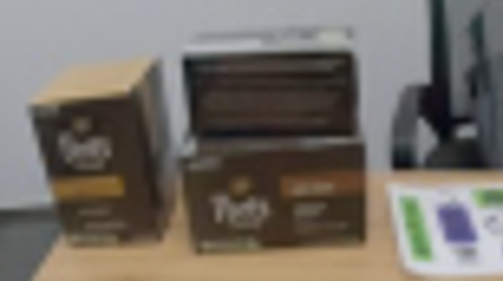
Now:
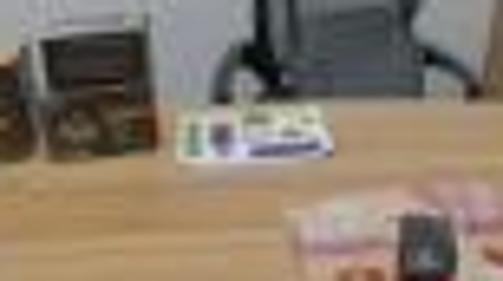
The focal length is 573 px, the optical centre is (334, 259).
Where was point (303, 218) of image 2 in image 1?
out of view
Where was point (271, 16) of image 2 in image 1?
[449, 55]
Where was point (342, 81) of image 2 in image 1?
out of view
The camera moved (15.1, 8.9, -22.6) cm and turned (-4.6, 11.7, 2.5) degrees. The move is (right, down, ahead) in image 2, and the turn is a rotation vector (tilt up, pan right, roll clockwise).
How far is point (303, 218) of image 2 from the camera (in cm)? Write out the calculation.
In image 1: out of view, so can't triangulate
Depth by eye: about 61.5 cm
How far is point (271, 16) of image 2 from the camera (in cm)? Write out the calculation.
In image 1: (449, 55)
Lens distortion: too large to triangulate
Depth by eye: about 137.1 cm
